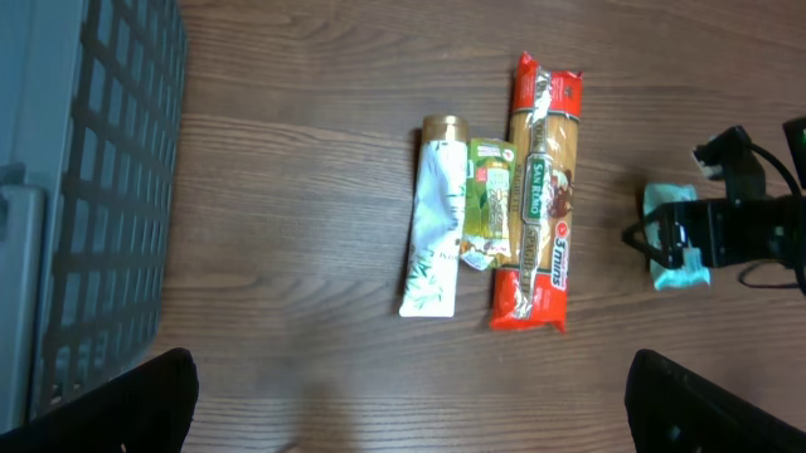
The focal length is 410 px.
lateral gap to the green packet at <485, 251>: Right: 84 millimeters
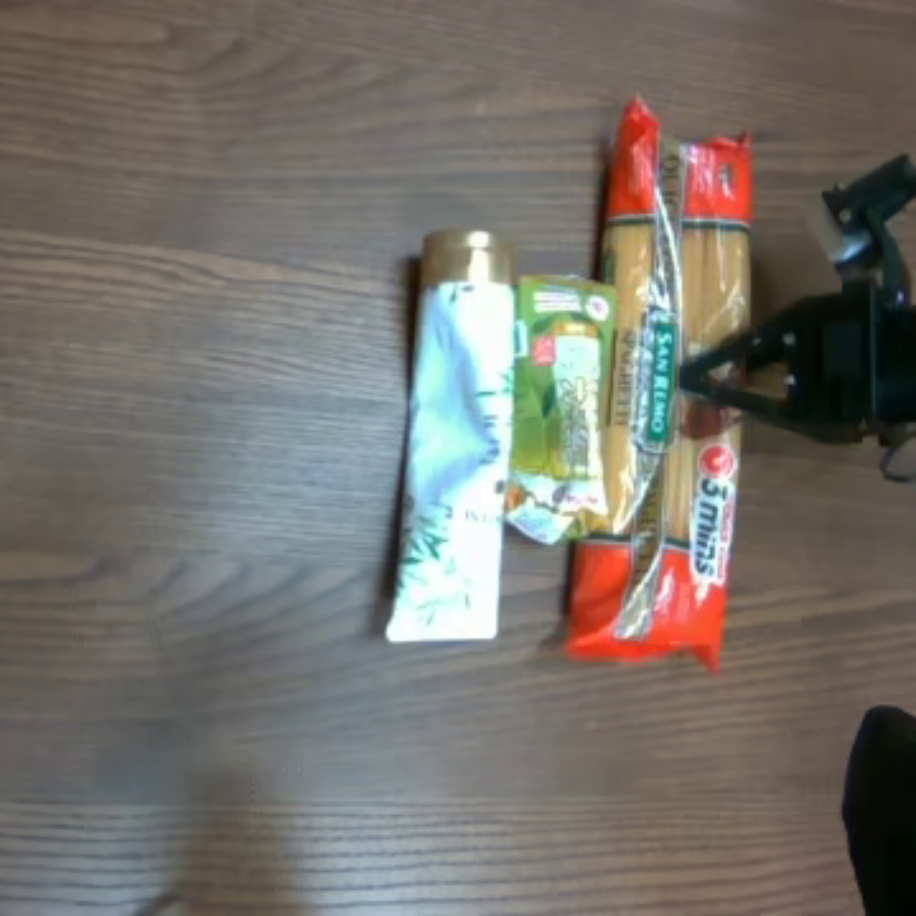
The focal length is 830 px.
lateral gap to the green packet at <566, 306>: Right: 87 millimeters
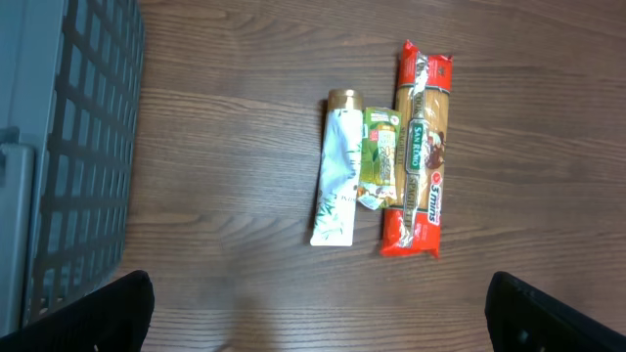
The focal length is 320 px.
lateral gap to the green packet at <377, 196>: Right: 84 millimeters
